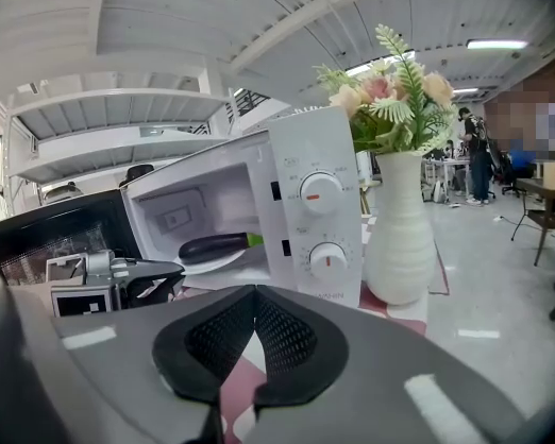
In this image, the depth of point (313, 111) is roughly one hundred twenty-seven millimetres.
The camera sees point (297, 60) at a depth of one thousand nine hundred thirty-three millimetres.
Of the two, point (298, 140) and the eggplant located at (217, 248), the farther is the eggplant located at (217, 248).
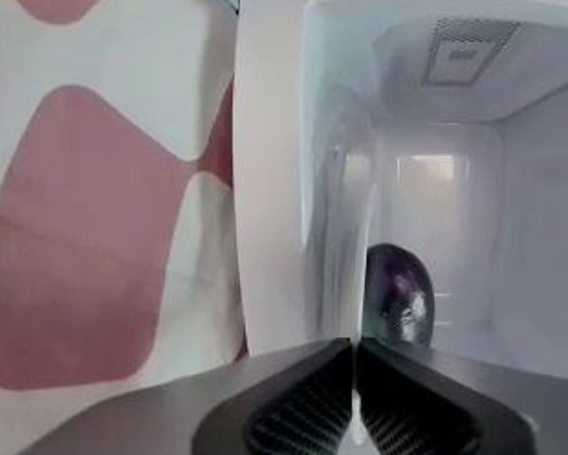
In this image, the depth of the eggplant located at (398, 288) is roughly one hundred thirty-one millimetres.
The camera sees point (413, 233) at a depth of three hundred forty millimetres.
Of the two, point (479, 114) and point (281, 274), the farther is point (479, 114).
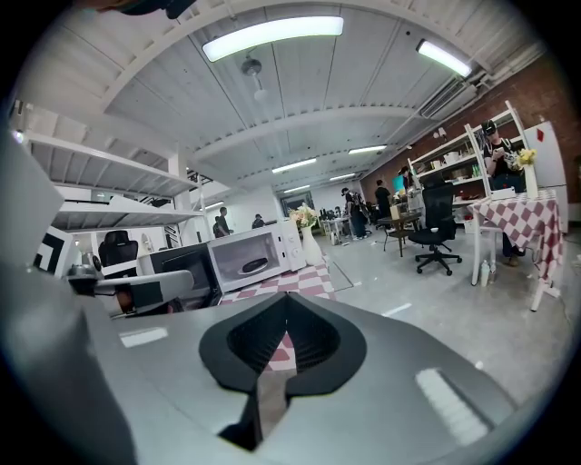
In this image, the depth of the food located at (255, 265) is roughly six hundred thirty-five millimetres.
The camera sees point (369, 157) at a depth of three thousand nine hundred sixty-nine millimetres.
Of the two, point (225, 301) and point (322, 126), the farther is point (322, 126).
